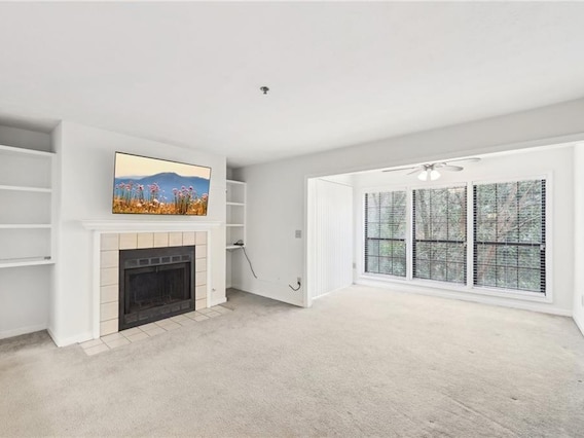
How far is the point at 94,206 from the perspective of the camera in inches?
131

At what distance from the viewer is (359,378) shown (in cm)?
250

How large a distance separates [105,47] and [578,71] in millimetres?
3264

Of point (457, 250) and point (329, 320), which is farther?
point (457, 250)

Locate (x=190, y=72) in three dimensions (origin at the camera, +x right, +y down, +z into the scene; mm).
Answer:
(-736, -1060, 2059)

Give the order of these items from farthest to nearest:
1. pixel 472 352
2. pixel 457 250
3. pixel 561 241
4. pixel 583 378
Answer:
pixel 457 250
pixel 561 241
pixel 472 352
pixel 583 378

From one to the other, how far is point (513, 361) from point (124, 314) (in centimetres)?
425

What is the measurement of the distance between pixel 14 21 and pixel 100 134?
203 cm

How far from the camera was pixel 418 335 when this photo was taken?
3.47 metres

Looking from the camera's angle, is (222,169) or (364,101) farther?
(222,169)

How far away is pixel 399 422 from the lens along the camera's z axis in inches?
77.9

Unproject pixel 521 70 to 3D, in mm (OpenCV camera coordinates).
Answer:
(1643, -1066, 2148)

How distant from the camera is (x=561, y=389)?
7.89ft

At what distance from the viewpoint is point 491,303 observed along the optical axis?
478cm

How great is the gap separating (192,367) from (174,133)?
8.70 ft

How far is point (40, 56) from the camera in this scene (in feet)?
5.94

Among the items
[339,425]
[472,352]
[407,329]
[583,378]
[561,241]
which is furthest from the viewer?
[561,241]

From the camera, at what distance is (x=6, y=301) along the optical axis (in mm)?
3177

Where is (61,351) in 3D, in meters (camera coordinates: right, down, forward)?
(-2.40, 1.37, 2.89)

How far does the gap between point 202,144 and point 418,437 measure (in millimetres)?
3881

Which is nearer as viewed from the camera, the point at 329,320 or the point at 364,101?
the point at 364,101

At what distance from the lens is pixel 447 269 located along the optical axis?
534 cm

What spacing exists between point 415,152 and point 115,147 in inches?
145
